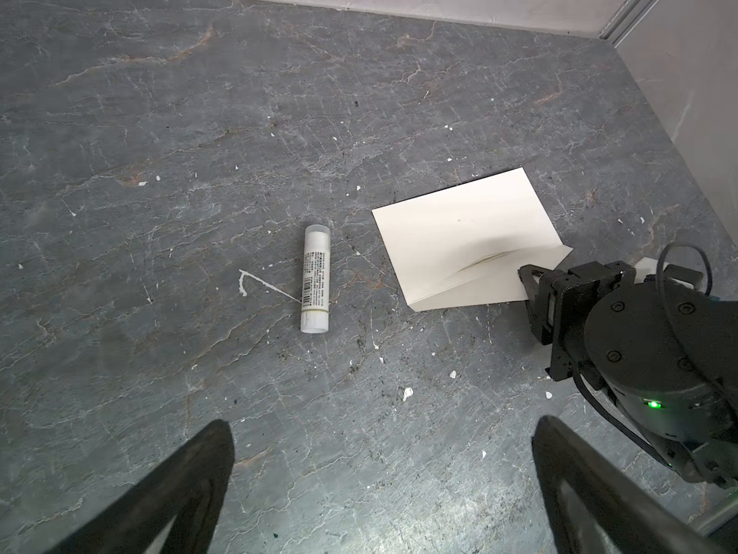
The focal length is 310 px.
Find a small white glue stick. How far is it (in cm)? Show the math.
Pixel: (314, 278)
Opposite edges: (314, 333), (317, 224)
Size in pixels = √((317 - 314)² + (333 - 224)²) = 109 px
Physical size ≈ 10.0 cm
Depth = focal length × physical size / size in pixels = 310 × 10.0 / 109 = 28.4 cm
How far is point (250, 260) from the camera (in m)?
0.304
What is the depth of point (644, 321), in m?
0.163
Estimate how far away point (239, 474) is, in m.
0.244
